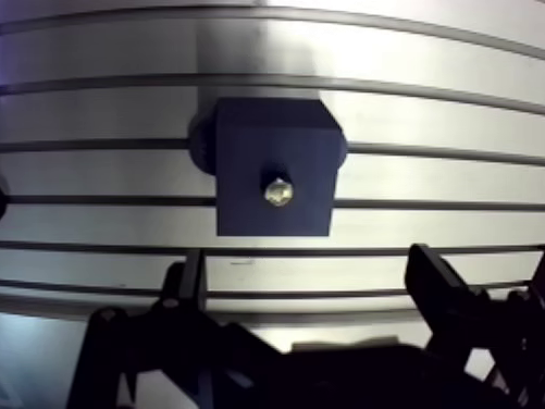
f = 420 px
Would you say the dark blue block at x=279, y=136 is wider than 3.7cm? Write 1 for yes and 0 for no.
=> 1
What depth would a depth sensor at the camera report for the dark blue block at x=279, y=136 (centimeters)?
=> Approx. 23.8cm
